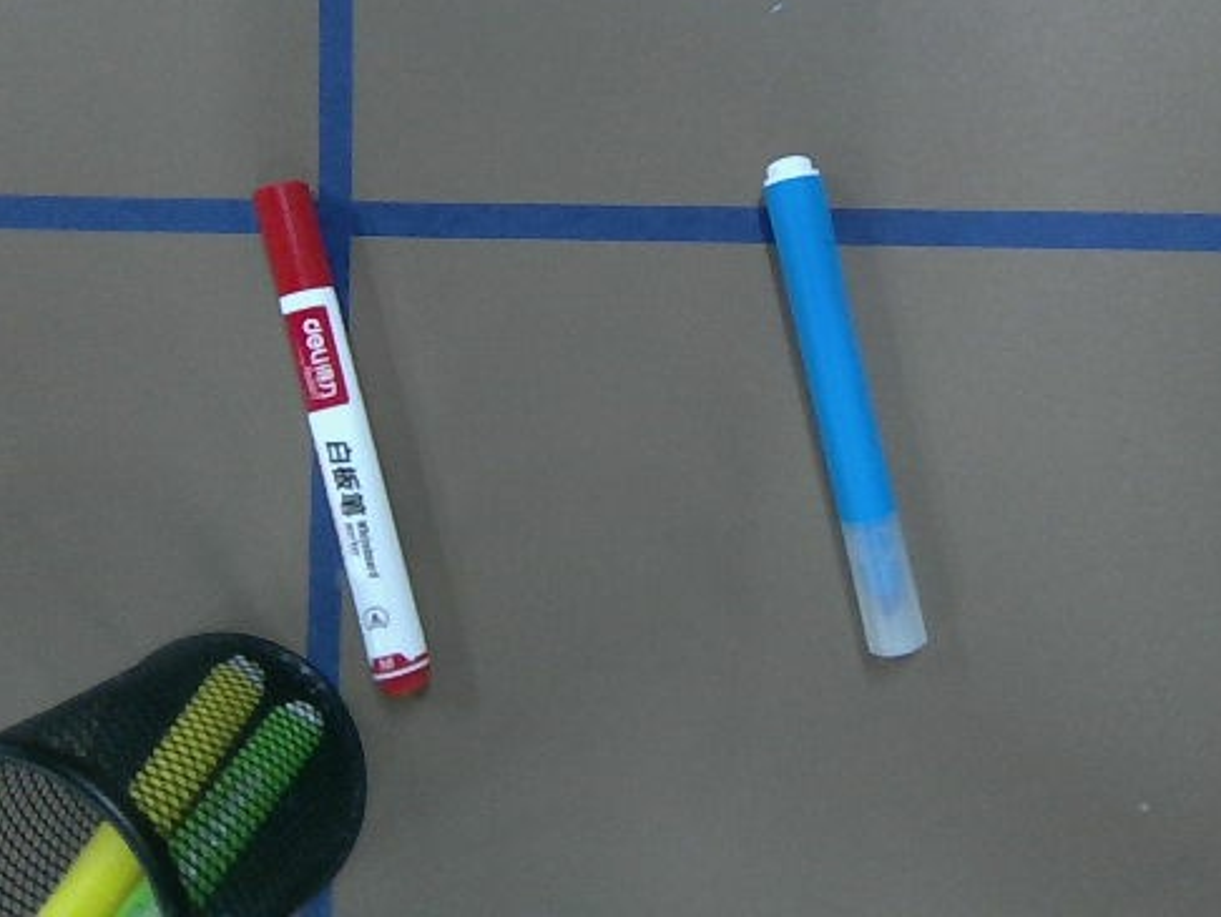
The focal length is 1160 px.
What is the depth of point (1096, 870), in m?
0.301
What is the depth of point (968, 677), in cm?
30.5
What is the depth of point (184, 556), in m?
0.326
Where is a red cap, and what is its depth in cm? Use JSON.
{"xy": [287, 214], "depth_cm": 30.9}
